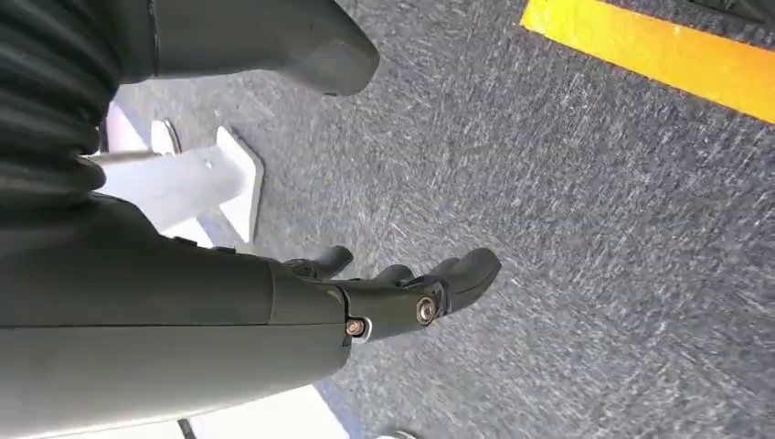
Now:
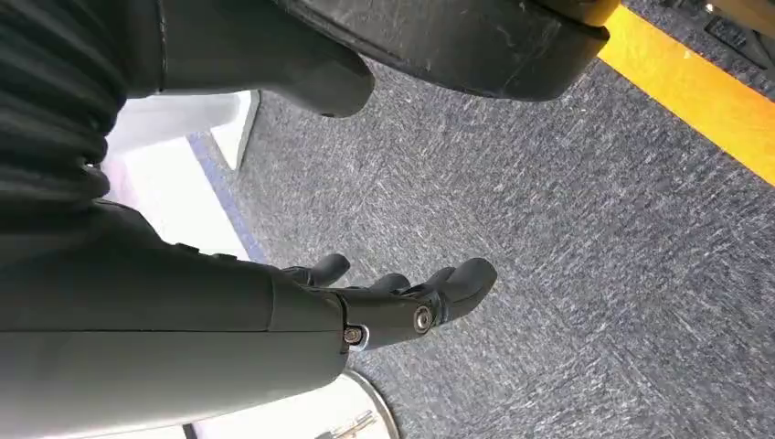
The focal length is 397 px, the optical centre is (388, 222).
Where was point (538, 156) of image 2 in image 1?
[550, 162]
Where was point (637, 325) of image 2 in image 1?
[701, 316]
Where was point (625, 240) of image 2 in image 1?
[663, 227]
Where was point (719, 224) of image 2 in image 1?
[762, 188]
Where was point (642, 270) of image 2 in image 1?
[690, 255]
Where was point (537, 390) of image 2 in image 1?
[607, 414]
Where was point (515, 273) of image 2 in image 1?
[553, 288]
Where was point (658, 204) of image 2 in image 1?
[688, 182]
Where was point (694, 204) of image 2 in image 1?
[727, 174]
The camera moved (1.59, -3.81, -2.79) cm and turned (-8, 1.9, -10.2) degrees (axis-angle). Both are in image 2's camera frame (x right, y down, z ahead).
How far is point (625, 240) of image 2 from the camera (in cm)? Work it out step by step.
Match in image 1: (663, 227)
Lens distortion: small
With the camera's turn undone = (663, 227) rotated by (8, -1.9, 10.2) degrees = (644, 219)
Shift in y = 219 − 240 = -21 px
Pixels from centre = 219 − 222 = -3 px
Depth = (focal length × move down − pixels from centre × move ahead) ÷ shift = (397 × (-3.81) − (-3) × (-2.79)) ÷ (-21) = (-1512.57 − 8.37) ÷ (-21) = -1520.94 ÷ (-21) = 72.4 cm
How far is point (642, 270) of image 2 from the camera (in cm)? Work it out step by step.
Match in image 1: (690, 255)
Lens distortion: small
With the camera's turn undone = (690, 255) rotated by (8, -1.9, 10.2) degrees = (661, 250)
Shift in y = 250 − 270 = -20 px
Pixels from centre = 250 − 222 = 28 px
Depth = (focal length × move down − pixels from centre × move ahead) ÷ shift = (397 × (-3.81) − 28 × (-2.79)) ÷ (-20) = (-1512.57 − (-78.12)) ÷ (-20) = -1434.45 ÷ (-20) = 71.7 cm
